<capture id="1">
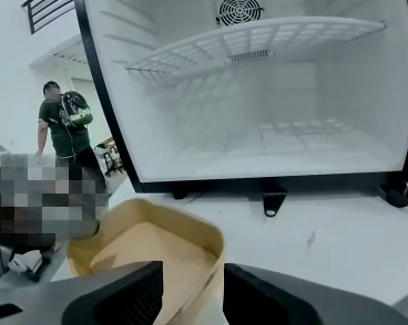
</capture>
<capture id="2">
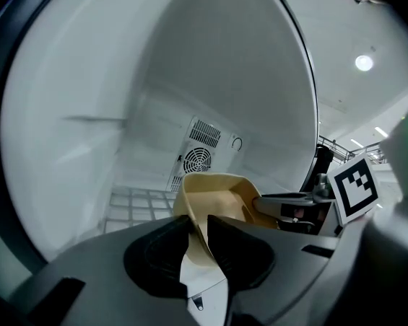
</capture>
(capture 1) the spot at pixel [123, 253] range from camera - 15.4 centimeters
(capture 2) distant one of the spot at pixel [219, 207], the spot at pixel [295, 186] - the spot at pixel [295, 186]
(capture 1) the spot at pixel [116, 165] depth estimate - 336.2 centimeters
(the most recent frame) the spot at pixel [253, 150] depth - 34.7 centimeters
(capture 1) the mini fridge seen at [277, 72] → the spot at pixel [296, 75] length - 3.9 centimeters
